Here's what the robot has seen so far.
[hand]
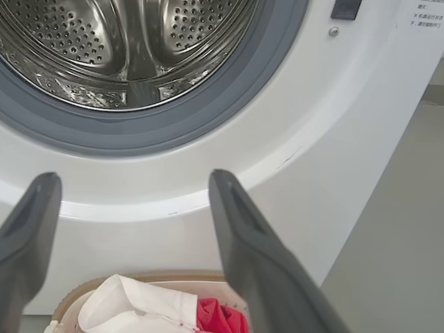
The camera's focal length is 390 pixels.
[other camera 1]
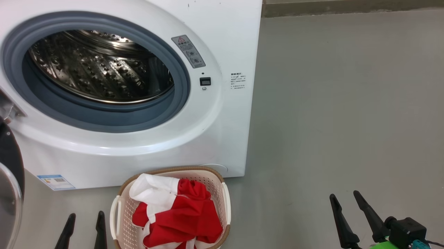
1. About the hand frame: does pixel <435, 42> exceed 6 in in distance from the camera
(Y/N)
Y
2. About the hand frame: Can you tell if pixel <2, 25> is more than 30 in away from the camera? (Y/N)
N
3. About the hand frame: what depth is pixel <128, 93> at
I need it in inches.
15.3 in
